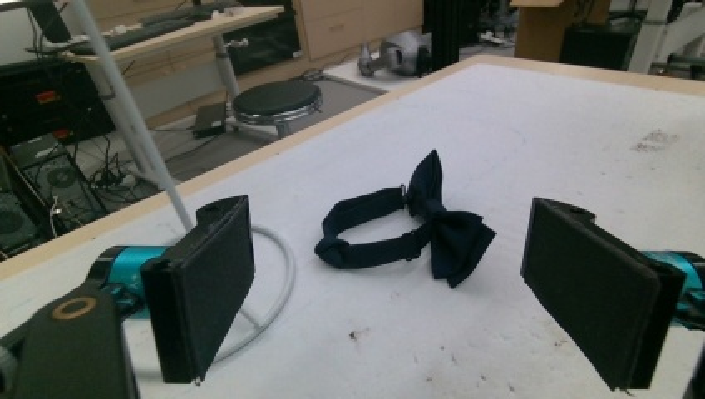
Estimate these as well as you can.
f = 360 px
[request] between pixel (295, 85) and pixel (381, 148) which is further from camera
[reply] pixel (295, 85)
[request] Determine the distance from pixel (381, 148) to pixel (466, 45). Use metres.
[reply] 2.97
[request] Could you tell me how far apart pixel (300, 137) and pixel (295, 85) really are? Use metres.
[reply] 0.90
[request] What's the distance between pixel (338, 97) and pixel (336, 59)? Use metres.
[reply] 0.77
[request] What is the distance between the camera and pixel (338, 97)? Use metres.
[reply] 2.35
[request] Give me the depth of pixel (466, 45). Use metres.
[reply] 2.96
